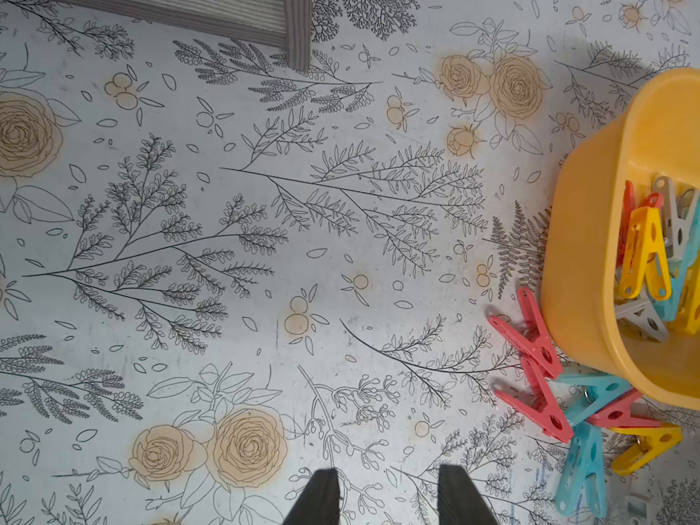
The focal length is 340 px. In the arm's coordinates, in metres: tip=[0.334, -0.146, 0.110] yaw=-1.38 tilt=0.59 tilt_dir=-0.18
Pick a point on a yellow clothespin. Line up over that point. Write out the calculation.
Yellow clothespin: pixel (657, 438)
Spot straight below the gripper: (340, 396)
Offset right in the picture ~ 0.210 m
Offset up in the picture ~ -0.035 m
Picture right, in the arm's axes = (cos(yaw), sin(yaw)) = (cos(-1.38), sin(-1.38)) = (0.190, -0.982)
Picture up, in the arm's axes = (-sin(yaw), cos(yaw)) = (0.982, 0.190)
Move = offset right * picture right + offset up * picture up = 0.210 * (0.190, -0.982) + (-0.035) * (0.982, 0.190) = (0.006, -0.213) m
Goal = tip + move = (0.334, -0.146) + (0.006, -0.213) = (0.340, -0.359) m
Length of the move = sqrt(0.006**2 + (-0.213)**2) = 0.213 m
Lined up before the move (within 0.02 m)? 0.213 >= 0.02, so no
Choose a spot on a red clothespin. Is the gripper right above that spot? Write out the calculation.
Red clothespin: pixel (614, 415)
Spot straight below the gripper: (340, 396)
Offset right in the picture ~ 0.182 m
Offset up in the picture ~ -0.020 m
Picture right, in the arm's axes = (cos(yaw), sin(yaw)) = (cos(-1.38), sin(-1.38)) = (0.190, -0.982)
Picture up, in the arm's axes = (-sin(yaw), cos(yaw)) = (0.982, 0.190)
Move = offset right * picture right + offset up * picture up = 0.182 * (0.190, -0.982) + (-0.020) * (0.982, 0.190) = (0.015, -0.183) m
Goal = tip + move = (0.334, -0.146) + (0.015, -0.183) = (0.349, -0.329) m
Length of the move = sqrt(0.015**2 + (-0.183)**2) = 0.184 m
Lined up (within 0.02 m)? 0.184 >= 0.02, so no
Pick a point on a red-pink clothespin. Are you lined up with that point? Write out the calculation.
Red-pink clothespin: pixel (544, 413)
Spot straight below the gripper: (340, 396)
Offset right in the picture ~ 0.124 m
Offset up in the picture ~ -0.014 m
Picture right, in the arm's axes = (cos(yaw), sin(yaw)) = (cos(-1.38), sin(-1.38)) = (0.190, -0.982)
Picture up, in the arm's axes = (-sin(yaw), cos(yaw)) = (0.982, 0.190)
Move = offset right * picture right + offset up * picture up = 0.124 * (0.190, -0.982) + (-0.014) * (0.982, 0.190) = (0.010, -0.124) m
Goal = tip + move = (0.334, -0.146) + (0.010, -0.124) = (0.344, -0.270) m
Length of the move = sqrt(0.010**2 + (-0.124)**2) = 0.124 m
Lined up (within 0.02 m)? 0.124 >= 0.02, so no
